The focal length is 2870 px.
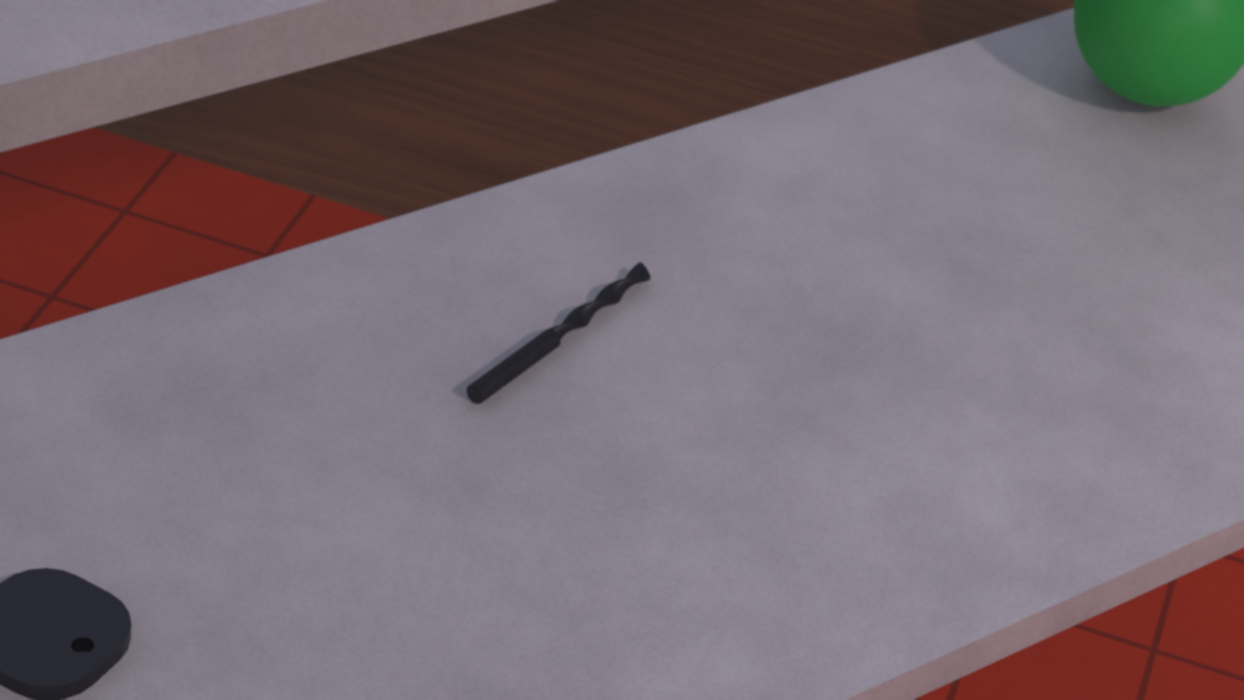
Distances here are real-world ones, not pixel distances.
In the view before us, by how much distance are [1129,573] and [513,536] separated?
0.390 feet

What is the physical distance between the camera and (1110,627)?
1.802 ft

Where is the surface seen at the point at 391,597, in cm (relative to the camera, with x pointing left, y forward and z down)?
(4.2, 51.8, 4.5)

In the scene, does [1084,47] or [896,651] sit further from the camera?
[1084,47]

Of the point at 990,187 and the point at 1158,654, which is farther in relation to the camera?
the point at 990,187

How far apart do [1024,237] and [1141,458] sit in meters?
0.073

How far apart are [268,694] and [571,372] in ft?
0.355

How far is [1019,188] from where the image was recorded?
0.644 m

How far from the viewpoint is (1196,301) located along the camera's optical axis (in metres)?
0.619

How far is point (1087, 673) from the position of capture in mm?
539

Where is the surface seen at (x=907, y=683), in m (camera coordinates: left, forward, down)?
(-0.052, 0.523, 0.061)

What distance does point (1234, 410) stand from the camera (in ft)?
1.940

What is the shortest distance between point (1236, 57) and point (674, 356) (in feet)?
0.542

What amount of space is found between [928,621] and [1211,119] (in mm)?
197

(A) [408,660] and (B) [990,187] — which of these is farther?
(B) [990,187]

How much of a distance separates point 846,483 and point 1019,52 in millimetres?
171

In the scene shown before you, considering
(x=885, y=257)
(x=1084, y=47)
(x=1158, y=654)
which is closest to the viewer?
(x=1158, y=654)

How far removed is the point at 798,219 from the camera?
0.625 metres

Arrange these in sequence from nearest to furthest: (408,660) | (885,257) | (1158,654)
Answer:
(408,660) → (1158,654) → (885,257)

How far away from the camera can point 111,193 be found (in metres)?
0.616

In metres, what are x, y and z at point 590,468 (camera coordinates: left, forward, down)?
(0.006, 0.553, 0.023)

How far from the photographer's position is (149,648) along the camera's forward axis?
19.73 inches

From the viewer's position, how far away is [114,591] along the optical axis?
1.676 feet
